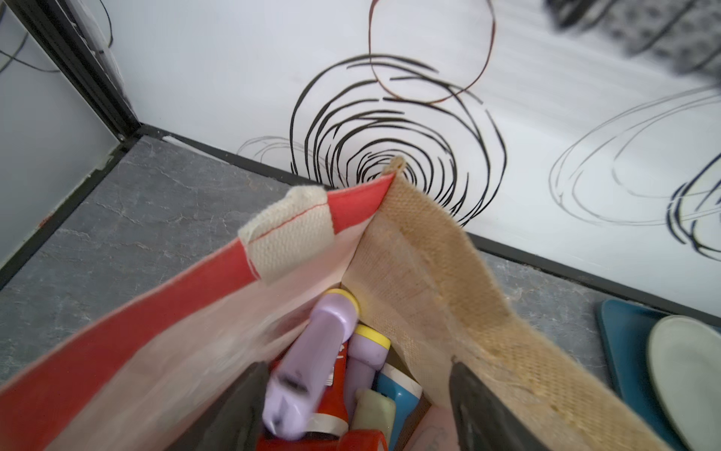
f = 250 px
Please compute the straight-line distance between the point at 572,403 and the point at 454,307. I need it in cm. I'd say 5.6cm.
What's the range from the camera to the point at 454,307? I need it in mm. Its depth is about 125mm.
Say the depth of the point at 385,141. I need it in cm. Its depth is about 34.6cm.
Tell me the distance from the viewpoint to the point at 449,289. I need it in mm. The depth is 124mm.
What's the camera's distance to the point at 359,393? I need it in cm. The camera is 24.2cm from the point at 359,393.
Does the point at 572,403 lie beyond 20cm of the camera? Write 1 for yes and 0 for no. 0
